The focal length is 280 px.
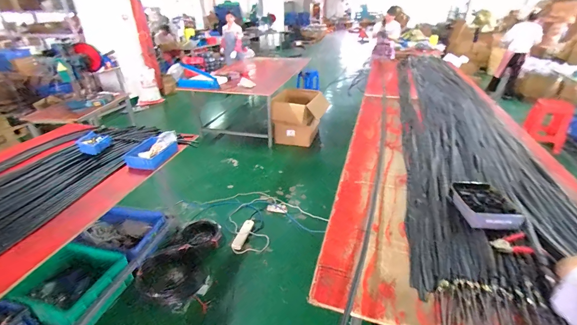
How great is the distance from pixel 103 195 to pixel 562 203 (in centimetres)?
230.9

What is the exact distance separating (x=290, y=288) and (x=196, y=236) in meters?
0.784

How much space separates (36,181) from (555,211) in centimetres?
265.2

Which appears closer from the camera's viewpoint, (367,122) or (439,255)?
(439,255)

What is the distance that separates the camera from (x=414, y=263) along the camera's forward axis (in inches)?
39.66

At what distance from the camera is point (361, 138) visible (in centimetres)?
195.1

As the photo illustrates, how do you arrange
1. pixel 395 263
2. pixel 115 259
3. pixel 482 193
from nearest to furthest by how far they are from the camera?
pixel 395 263 < pixel 482 193 < pixel 115 259

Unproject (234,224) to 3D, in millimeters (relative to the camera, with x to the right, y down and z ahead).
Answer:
(-448, 517, 2297)

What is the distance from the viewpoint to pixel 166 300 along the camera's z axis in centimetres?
169.5

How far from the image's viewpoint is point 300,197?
253.9cm

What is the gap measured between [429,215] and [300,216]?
48.14 inches

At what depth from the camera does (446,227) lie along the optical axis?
115.0 cm

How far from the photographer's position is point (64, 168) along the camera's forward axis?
1.638m

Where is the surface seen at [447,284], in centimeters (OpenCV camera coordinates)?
(52.8, 40.6, 91.8)

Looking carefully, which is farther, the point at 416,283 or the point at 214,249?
the point at 214,249

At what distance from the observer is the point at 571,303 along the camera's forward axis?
64.2 cm

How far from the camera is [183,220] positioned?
224.1 centimetres

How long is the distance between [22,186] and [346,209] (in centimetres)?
174.0

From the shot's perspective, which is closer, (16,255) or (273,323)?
(16,255)

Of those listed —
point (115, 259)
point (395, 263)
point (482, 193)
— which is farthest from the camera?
point (115, 259)

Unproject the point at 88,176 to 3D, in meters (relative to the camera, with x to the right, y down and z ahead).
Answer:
(-1.179, 0.085, 1.610)

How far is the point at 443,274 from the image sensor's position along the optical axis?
37.45 inches

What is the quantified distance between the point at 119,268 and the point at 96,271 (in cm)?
17.9
